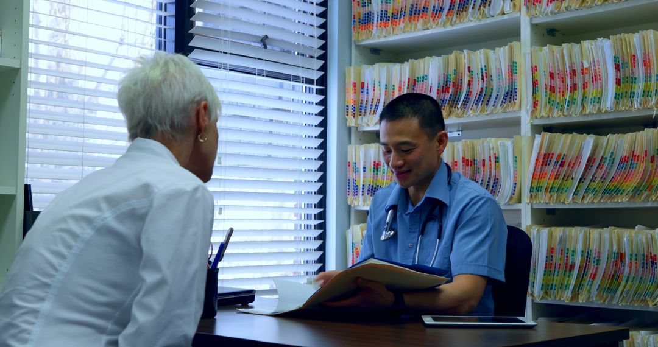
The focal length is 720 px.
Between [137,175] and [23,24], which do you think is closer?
[137,175]

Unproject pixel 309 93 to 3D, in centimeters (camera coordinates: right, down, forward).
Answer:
(-10, -41, 367)

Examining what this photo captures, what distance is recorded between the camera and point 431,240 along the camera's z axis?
7.50 ft

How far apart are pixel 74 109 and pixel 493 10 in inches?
70.2

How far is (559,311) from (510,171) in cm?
63

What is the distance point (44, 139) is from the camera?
8.73 ft

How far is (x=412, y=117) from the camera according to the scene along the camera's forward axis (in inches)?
93.7

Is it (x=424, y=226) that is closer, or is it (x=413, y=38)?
(x=424, y=226)

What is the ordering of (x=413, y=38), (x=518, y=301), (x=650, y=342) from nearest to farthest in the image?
(x=518, y=301), (x=650, y=342), (x=413, y=38)

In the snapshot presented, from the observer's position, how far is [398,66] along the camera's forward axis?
11.2 feet

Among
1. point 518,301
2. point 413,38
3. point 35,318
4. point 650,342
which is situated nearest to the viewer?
point 35,318

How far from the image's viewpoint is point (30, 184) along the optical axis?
8.45 feet

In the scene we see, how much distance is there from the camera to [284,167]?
3.51 meters

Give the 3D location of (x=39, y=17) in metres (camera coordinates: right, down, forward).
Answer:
(-1.08, -0.58, 2.70)

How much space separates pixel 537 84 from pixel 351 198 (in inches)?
42.8

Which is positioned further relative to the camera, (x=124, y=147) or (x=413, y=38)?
(x=413, y=38)

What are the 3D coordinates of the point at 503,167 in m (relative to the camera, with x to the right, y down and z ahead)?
(0.73, -0.03, 3.03)

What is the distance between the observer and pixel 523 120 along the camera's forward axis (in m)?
2.99

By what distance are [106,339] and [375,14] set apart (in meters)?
2.68

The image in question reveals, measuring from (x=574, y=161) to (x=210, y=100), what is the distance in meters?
1.87

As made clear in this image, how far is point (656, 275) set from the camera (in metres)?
2.60

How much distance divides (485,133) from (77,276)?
259cm

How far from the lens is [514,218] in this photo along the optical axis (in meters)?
3.32
